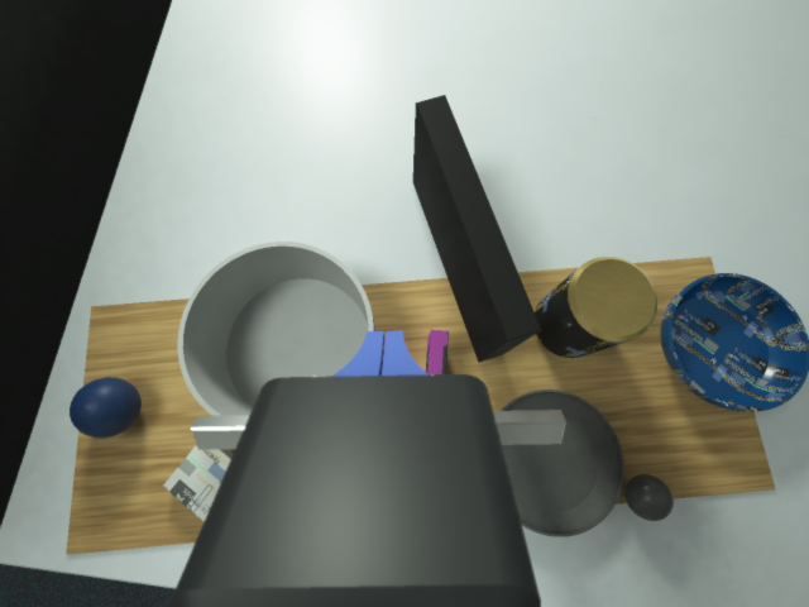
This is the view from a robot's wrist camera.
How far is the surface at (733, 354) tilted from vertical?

90°

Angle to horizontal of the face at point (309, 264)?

87°

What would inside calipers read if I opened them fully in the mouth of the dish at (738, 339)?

12.9 centimetres

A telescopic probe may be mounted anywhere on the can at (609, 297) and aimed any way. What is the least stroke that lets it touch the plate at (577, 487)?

3.6 centimetres

